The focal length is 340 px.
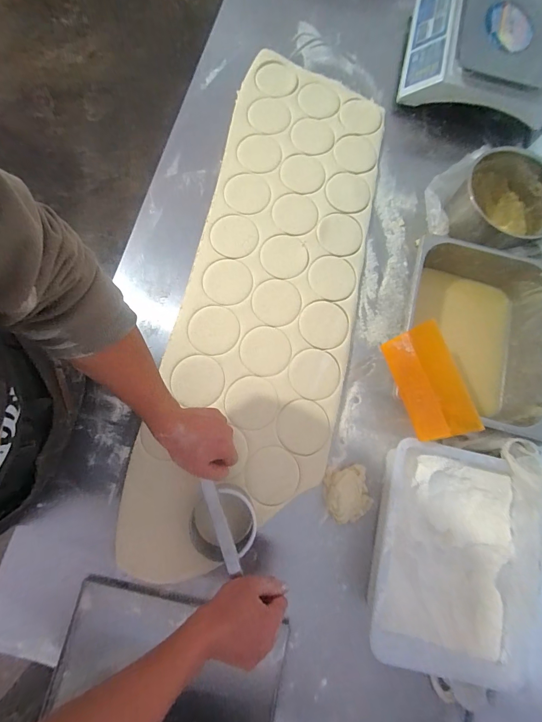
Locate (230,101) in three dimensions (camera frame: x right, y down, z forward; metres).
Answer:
(-0.094, -0.599, 0.733)

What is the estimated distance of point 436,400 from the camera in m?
0.551

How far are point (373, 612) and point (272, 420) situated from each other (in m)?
0.317

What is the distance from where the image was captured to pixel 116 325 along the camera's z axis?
356 millimetres

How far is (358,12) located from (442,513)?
1163mm

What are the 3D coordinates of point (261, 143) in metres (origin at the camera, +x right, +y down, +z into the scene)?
(-0.021, -0.488, 0.720)

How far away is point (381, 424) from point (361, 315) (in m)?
0.217

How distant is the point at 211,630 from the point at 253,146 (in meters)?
0.858

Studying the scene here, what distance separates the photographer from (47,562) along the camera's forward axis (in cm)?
59.7

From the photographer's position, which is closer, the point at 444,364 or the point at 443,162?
the point at 444,364

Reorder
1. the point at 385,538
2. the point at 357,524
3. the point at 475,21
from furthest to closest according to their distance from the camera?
the point at 475,21 → the point at 357,524 → the point at 385,538

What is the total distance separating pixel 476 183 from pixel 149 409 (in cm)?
77.7

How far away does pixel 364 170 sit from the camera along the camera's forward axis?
73.0 centimetres

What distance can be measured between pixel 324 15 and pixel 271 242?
642 mm

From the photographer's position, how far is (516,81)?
68.3cm

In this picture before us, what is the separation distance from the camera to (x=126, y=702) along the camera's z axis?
361 mm

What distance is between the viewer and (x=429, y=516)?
0.581m

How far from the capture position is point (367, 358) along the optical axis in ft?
2.209

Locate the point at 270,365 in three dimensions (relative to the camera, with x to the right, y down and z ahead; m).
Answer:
(-0.002, 0.005, 0.651)

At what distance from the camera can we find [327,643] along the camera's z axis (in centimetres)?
59.8

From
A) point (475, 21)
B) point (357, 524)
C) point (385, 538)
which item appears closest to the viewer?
point (385, 538)

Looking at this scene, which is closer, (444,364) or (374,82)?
(444,364)
